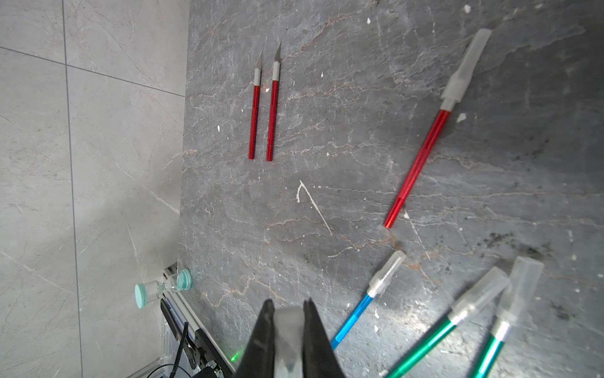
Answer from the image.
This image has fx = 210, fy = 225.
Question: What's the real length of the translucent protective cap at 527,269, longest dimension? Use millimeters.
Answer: 40 mm

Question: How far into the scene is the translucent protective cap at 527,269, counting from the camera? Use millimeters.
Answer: 128 mm

